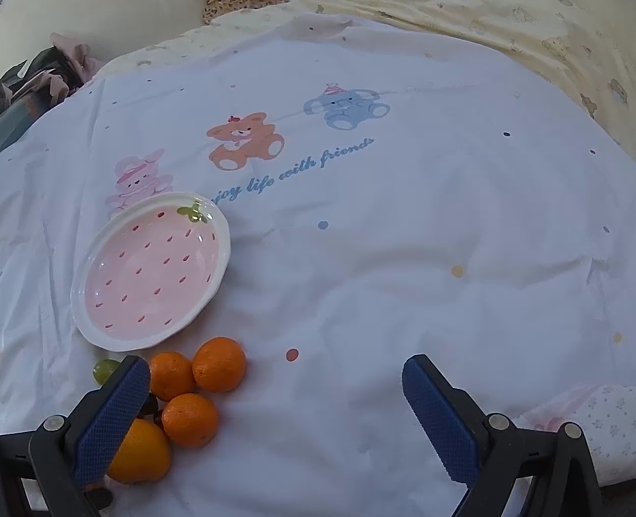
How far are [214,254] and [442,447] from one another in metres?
0.27

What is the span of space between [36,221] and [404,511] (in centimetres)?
61.4

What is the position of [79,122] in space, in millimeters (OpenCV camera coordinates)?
(-528, -324, 493)

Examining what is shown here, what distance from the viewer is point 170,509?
0.499 feet

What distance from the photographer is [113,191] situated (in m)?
0.38

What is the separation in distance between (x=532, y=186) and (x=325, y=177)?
0.843 feet

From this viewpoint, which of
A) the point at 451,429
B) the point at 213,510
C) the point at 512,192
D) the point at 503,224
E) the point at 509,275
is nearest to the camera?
the point at 451,429

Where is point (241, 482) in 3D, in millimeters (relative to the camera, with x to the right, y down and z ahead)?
(-49, 157, 169)

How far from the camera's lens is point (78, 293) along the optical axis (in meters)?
0.27

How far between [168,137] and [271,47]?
0.41m

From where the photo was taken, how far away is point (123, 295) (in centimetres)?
28.8

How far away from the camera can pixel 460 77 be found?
46.1 centimetres

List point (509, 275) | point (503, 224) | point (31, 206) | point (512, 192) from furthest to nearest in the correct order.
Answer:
point (31, 206) > point (512, 192) > point (503, 224) > point (509, 275)

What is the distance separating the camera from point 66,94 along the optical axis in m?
0.65

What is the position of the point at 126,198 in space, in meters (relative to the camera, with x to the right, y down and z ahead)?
(-0.269, -0.089, 0.371)

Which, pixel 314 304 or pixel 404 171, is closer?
pixel 314 304

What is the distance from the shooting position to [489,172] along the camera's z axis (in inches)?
12.50

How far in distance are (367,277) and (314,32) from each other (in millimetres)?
703

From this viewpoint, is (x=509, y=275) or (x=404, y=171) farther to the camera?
(x=404, y=171)

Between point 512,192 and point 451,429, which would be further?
point 512,192

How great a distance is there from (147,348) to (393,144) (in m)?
0.36

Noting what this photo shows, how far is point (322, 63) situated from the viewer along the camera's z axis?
53.8 cm

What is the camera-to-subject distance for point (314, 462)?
174 millimetres
